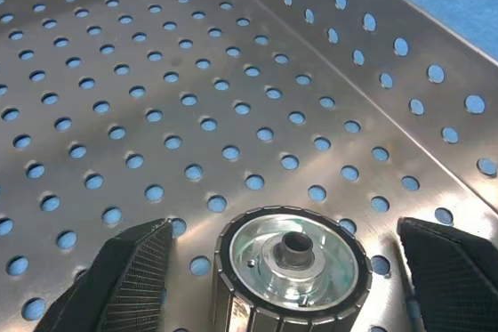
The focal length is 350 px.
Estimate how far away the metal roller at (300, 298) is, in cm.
8.2
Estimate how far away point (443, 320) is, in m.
0.081
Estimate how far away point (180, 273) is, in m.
0.106
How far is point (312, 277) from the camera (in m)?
0.084
